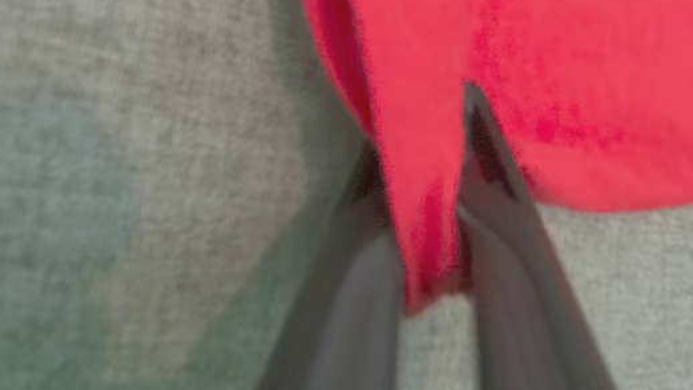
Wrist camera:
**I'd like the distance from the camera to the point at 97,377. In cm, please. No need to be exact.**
Somewhere near 8 cm.

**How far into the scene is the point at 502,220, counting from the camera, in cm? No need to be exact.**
It's about 8 cm away.

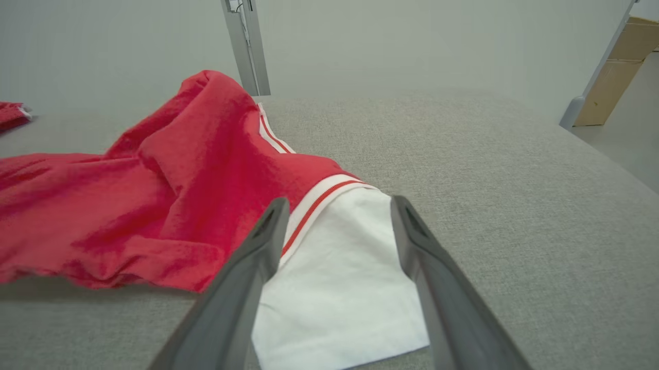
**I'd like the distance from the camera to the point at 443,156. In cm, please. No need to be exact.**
Somewhere near 27 cm.

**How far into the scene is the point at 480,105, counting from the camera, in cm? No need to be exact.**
It's about 39 cm away.

